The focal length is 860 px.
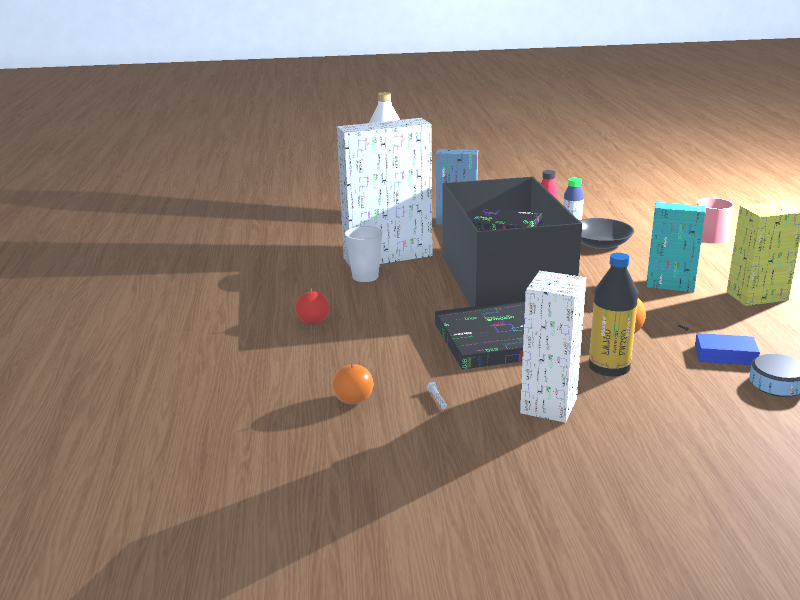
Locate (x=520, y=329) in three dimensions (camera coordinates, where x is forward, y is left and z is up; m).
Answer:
(1.511, -0.213, -0.052)

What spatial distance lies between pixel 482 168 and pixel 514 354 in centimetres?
114.3

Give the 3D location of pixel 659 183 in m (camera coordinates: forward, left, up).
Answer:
(2.331, -0.707, 0.317)

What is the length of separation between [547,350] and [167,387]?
0.62 meters

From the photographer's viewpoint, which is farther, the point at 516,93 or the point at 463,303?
the point at 516,93

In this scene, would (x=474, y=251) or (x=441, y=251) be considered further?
(x=441, y=251)

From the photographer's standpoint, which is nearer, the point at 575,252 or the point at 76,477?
the point at 76,477

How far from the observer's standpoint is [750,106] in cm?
312.2

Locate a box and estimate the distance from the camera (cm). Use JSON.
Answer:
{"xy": [388, 185], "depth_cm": 179.5}

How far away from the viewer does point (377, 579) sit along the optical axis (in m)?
1.01

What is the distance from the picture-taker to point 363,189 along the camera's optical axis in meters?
1.78

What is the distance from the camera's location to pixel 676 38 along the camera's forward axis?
443.6 centimetres

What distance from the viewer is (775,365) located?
1.37m

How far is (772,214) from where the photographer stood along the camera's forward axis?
5.155 ft

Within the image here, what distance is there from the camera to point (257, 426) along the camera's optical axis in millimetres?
1303

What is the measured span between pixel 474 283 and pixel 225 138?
5.049 feet

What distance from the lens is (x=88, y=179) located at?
2.48 m

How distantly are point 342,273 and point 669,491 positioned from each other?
89.1 centimetres

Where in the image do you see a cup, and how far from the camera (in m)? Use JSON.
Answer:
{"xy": [364, 252], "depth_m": 1.742}
